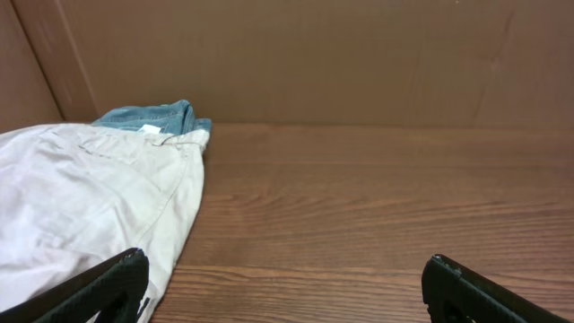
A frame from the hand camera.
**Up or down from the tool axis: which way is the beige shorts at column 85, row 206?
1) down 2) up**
1

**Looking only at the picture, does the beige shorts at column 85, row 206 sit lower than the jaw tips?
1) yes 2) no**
2

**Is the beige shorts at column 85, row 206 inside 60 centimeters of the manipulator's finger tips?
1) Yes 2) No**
1

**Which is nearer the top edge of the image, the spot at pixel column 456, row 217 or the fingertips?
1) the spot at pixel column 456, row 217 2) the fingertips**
1

